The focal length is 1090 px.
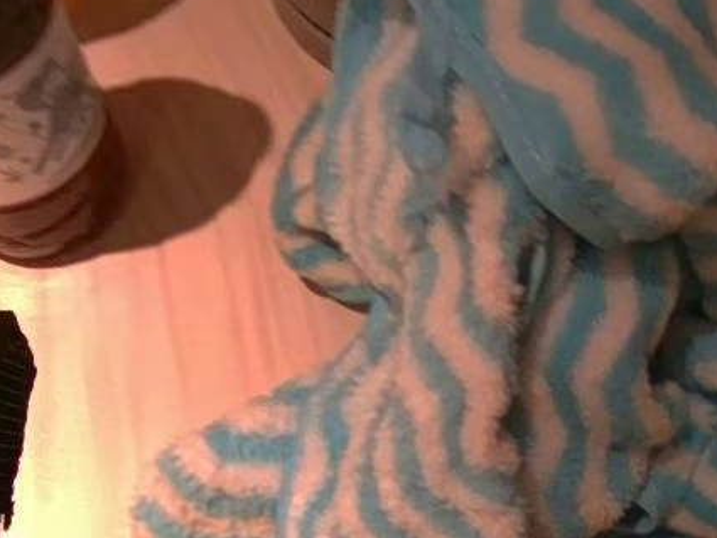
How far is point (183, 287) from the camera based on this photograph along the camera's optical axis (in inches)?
14.79

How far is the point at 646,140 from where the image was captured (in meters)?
0.238

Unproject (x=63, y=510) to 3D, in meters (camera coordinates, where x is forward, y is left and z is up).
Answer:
(0.339, 0.095, -0.077)

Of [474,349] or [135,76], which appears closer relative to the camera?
[474,349]

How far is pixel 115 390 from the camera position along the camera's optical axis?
1.174ft

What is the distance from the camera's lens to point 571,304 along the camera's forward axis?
0.274 meters

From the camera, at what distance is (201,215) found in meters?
0.390

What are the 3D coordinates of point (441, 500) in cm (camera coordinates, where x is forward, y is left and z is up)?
(27.1, -2.0, -5.9)

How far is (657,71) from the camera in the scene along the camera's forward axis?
0.241m

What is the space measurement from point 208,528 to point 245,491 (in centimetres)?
1.7

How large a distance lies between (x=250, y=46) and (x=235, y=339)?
0.124 m

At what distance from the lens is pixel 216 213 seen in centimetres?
38.9

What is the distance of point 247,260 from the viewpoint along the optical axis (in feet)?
1.244

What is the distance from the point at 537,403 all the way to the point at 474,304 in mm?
36

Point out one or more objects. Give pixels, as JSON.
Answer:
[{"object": "cloth", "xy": [552, 274]}]

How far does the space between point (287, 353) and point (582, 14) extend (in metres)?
0.158
